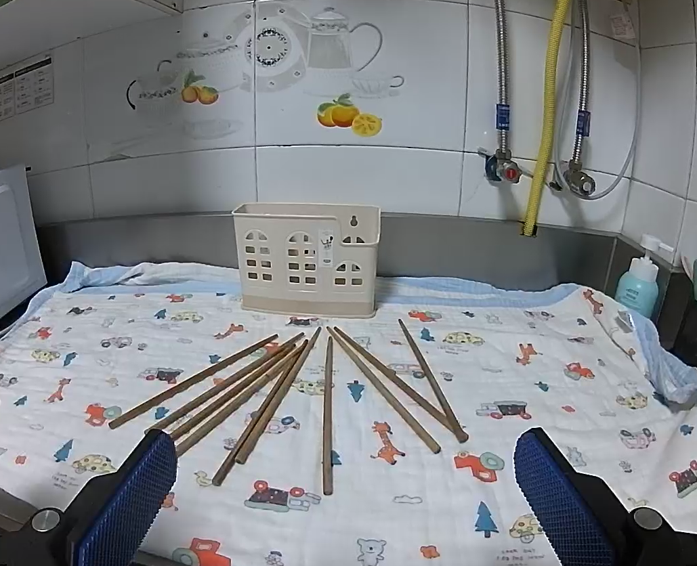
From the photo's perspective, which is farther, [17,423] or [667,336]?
[667,336]

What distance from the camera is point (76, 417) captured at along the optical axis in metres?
0.35

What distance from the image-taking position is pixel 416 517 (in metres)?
0.28

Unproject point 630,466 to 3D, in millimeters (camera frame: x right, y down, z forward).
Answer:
(273, 169, 303)

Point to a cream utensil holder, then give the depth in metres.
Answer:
(307, 262), 0.548 metres

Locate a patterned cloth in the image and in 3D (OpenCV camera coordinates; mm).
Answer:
(546, 390), at (224, 118, 420)

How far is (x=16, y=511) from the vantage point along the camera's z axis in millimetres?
235

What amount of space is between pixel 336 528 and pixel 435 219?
497 millimetres

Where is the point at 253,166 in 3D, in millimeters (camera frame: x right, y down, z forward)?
(-153, -192, 651)

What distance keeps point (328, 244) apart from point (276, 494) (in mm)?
324

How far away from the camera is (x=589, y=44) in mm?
505

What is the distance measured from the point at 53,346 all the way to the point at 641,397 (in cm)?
77.6

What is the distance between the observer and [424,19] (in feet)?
1.80

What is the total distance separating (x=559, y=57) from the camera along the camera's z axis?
0.55 meters

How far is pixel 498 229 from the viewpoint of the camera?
65.2 cm

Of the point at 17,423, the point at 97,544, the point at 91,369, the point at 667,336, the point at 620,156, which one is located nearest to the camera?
the point at 97,544

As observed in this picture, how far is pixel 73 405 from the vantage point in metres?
0.37

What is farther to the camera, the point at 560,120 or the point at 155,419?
the point at 560,120

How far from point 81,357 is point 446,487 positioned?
0.46 m
